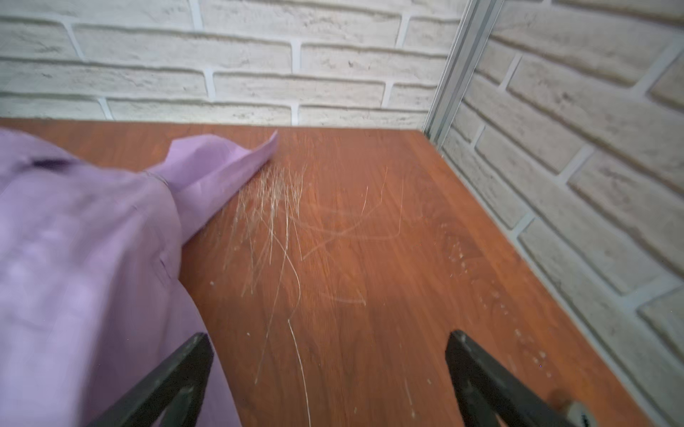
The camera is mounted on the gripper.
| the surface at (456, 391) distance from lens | 0.088 m |
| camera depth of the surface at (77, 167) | 0.127 m |
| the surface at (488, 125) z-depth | 0.359 m |
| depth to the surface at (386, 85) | 0.419 m |
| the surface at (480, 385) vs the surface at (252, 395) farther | the surface at (252, 395) |
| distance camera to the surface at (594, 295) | 0.236 m |
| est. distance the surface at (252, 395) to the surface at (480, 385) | 0.136 m |
